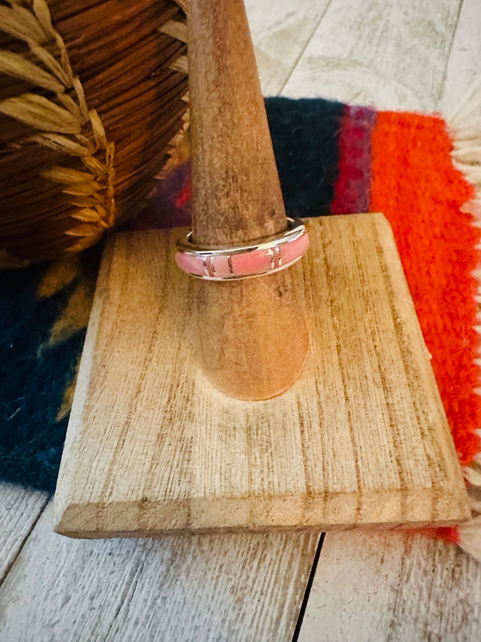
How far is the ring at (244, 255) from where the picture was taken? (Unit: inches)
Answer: About 4.6 in from the camera.
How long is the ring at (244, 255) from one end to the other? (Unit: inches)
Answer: 0.8 in.
